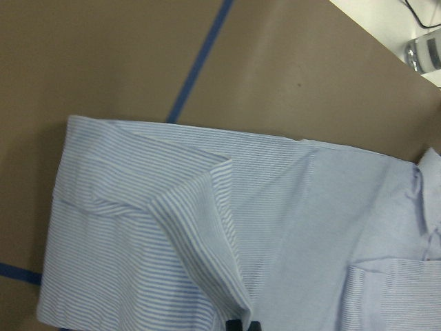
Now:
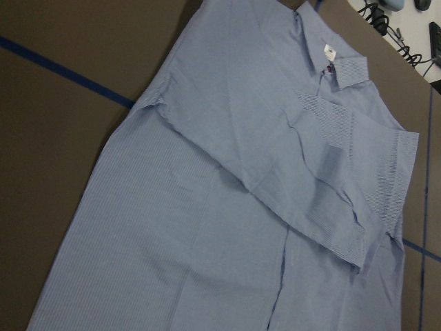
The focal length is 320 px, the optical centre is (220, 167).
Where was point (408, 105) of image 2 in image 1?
out of view
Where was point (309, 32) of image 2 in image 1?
[428, 187]
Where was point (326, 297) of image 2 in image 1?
out of view
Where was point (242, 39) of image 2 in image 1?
[352, 220]
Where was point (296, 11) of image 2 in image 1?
[417, 166]
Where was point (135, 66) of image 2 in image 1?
hidden
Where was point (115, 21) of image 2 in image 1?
hidden
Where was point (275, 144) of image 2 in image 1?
out of view
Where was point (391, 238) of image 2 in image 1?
out of view
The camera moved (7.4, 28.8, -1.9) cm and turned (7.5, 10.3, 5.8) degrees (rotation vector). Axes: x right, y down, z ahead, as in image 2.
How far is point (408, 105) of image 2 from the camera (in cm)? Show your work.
In image 1: out of view, so can't triangulate
Estimated depth ≈ 69.2 cm
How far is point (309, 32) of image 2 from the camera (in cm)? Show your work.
In image 1: (428, 187)
Lens distortion: small
Without the rotation = (428, 187) rotated by (-7.5, -10.3, -5.8) degrees = (359, 209)
Parallax in y = 209 − 32 = 177 px
Pixels from centre = 209 − 167 = 42 px
Depth = (focal length × move down − pixels from centre × move ahead) ÷ parallax = (320 × 28.8 − 42 × (-1.9)) ÷ 177 = (9216 − (-79.8)) ÷ 177 = 9295.8 ÷ 177 = 52.5 cm
